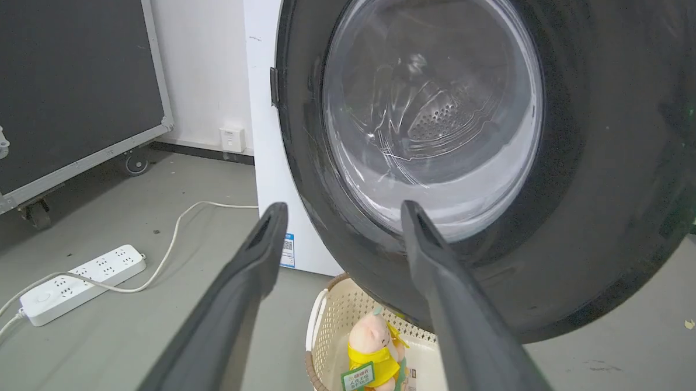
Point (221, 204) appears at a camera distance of 97.4 centimeters.
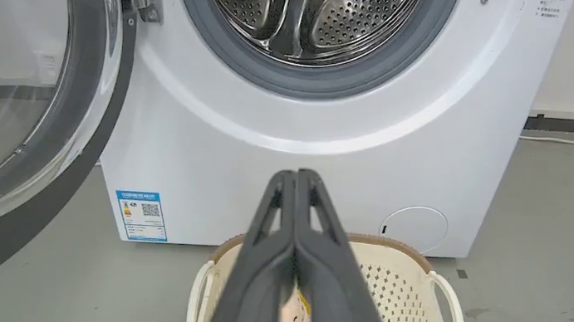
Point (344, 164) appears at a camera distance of 59.4 centimeters.
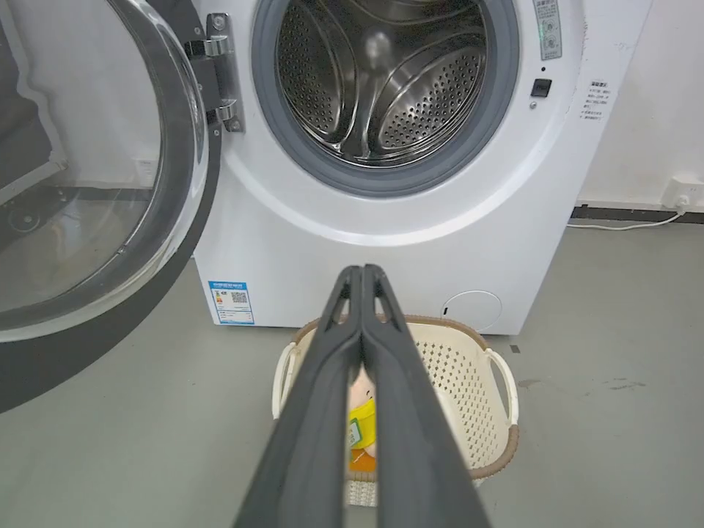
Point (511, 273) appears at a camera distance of 60.4 centimeters.
